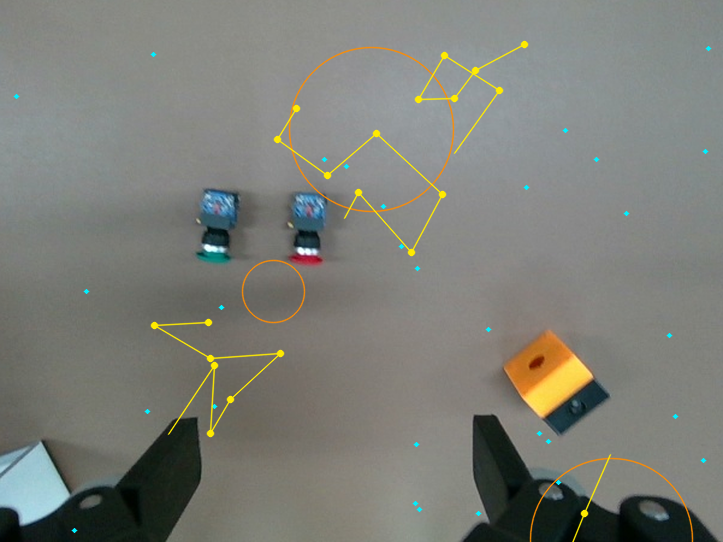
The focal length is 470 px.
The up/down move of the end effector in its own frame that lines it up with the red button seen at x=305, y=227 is 5.0 cm up.
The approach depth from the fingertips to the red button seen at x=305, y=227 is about 34.5 cm.
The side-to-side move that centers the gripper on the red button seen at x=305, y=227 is 5.2 cm to the left.
